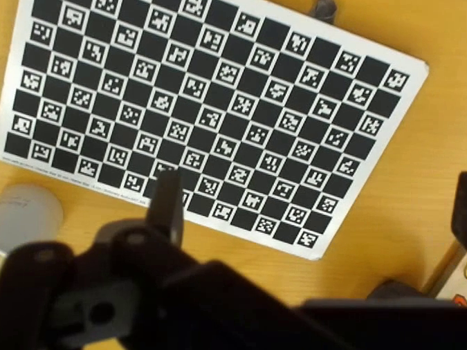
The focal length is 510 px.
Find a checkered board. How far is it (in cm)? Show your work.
Location: (171, 75)
Endpoints: (13, 34), (371, 168)
Apparent size = √((371 - 13)² + (168 - 34)²) = 382 px
True size ≈ 29.8 cm
Depth = focal length × true size / apparent size = 510 × 29.8 / 382 = 39.8 cm
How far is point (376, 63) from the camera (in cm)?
37.5
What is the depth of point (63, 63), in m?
0.39
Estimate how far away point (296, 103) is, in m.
0.39
